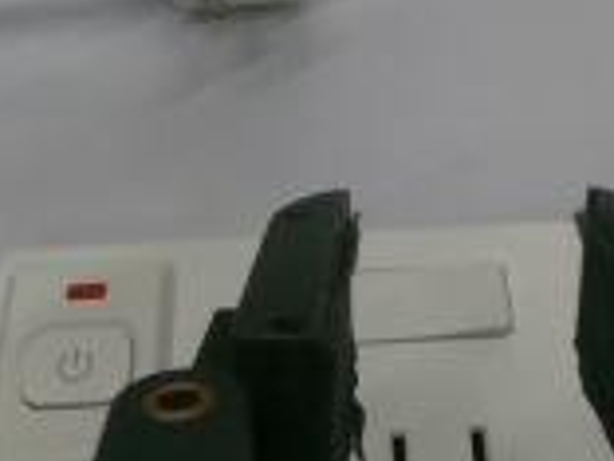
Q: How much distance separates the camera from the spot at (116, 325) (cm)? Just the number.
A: 14.9
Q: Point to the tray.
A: tray not found
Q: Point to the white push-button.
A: (72, 372)
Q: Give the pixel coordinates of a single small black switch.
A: not in view
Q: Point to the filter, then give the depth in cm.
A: no filter in view
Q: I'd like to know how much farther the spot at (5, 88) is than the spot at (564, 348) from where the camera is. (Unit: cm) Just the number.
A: 7.1
